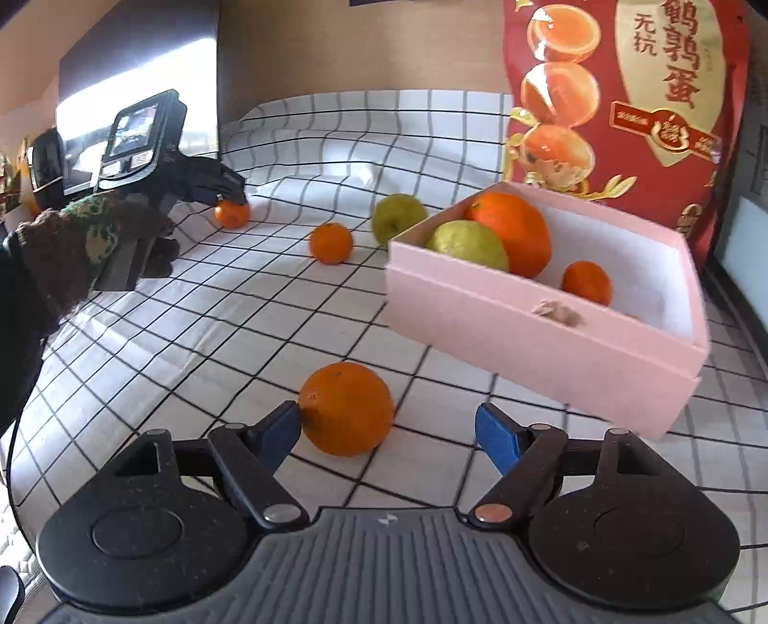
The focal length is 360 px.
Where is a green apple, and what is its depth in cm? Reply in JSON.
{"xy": [399, 217], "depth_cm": 31.5}
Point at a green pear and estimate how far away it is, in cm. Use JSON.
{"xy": [468, 245], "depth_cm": 21.3}
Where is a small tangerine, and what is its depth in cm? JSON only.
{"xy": [586, 283], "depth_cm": 23.7}
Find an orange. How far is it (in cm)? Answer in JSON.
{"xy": [346, 408], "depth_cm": 15.1}
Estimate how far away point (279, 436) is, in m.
0.11
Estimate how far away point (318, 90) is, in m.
0.44
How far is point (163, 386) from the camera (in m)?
0.21
